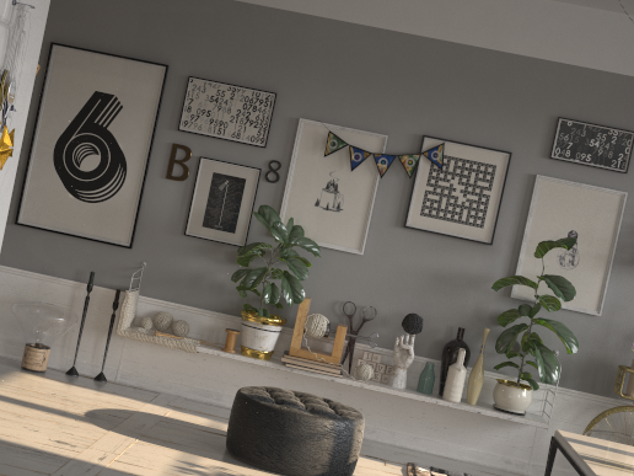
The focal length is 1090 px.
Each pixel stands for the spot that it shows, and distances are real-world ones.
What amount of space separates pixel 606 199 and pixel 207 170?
2571mm

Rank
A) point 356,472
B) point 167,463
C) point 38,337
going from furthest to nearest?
point 38,337 > point 356,472 > point 167,463

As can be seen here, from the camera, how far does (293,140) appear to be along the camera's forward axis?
7.11 metres

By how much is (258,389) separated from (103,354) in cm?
157

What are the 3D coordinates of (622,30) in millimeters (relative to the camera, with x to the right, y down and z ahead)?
(1936, -1318, 6981)

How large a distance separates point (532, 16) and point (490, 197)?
1.18 metres

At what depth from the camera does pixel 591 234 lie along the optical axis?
22.9 feet

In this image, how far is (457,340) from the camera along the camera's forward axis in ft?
22.7

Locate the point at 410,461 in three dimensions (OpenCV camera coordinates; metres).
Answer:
(0.57, 1.36, 6.65)

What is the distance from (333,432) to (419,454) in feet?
4.79

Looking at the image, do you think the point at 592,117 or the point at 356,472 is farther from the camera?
the point at 592,117

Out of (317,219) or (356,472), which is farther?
(317,219)

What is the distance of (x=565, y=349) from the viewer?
276 inches

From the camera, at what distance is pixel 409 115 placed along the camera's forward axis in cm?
707

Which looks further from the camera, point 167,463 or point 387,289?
point 387,289

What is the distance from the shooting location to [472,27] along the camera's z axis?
7036 millimetres

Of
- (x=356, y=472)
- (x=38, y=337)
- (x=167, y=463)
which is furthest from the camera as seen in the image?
(x=38, y=337)

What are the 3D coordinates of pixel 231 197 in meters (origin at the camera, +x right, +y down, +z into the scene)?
(-0.56, -0.27, 7.12)

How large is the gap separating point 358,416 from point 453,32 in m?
2.65

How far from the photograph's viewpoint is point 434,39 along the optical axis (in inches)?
278

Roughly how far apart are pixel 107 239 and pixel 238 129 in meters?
1.13

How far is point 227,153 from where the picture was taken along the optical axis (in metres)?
7.14

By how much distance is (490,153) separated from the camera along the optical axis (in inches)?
276
